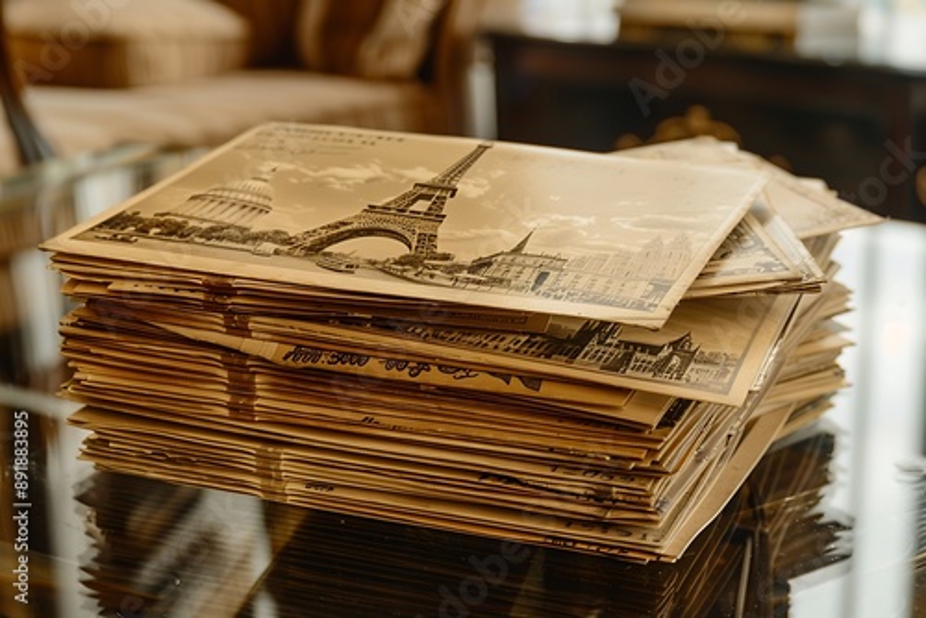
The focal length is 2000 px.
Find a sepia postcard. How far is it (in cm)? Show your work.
Pixel: (434, 219)
Edge pixels: (50, 241), (728, 230)
Span in pixels = sqrt((728 - 50)^2 + (241 - 230)^2) = 678 px
Physical span: about 13.8 cm
Distance = focal length * physical span / span in pixels = 2000 * 13.8 / 678 = 40.7 cm
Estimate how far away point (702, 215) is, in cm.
40.4
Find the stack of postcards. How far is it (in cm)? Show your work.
Pixel: (460, 332)
Edge pixels: (67, 324), (845, 339)
Span in pixels = sqrt((845 - 67)^2 + (339 - 324)^2) = 778 px
Physical span: about 15.2 cm
Distance = focal length * physical span / span in pixels = 2000 * 15.2 / 778 = 39.1 cm
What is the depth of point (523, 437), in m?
0.377
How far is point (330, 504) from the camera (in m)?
0.395
